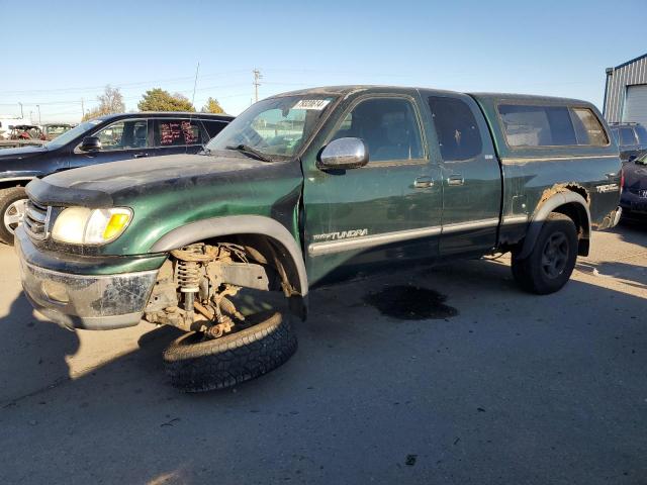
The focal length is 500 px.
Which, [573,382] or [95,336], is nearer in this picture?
[573,382]

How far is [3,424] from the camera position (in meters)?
2.88

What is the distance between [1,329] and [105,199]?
2304 millimetres

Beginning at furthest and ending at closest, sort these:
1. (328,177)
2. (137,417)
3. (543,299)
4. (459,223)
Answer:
(543,299) > (459,223) > (328,177) > (137,417)

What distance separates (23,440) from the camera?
108 inches

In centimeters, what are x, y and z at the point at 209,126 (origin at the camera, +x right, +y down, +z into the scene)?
(-179, -182, 782)

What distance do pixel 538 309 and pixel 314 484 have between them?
322cm

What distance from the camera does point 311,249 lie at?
136 inches

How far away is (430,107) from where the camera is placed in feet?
13.7

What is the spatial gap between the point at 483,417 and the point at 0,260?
6.01 meters

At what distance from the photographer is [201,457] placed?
8.50 ft

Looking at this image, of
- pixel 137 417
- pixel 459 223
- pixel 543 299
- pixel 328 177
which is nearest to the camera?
pixel 137 417

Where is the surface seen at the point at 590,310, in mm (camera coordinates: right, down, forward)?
(2552, 651, 4754)

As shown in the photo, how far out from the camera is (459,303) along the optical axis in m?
4.94

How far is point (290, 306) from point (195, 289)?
2.37ft

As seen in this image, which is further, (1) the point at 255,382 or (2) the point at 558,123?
(2) the point at 558,123

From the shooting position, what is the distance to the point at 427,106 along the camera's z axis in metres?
4.14

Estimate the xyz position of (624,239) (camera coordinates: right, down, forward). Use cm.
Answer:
(487, -4, 806)

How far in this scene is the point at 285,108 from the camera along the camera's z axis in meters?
4.10

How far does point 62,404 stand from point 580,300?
468 centimetres

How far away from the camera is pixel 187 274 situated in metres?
3.00

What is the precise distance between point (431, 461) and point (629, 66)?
27.3 meters

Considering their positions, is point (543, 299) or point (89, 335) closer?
point (89, 335)
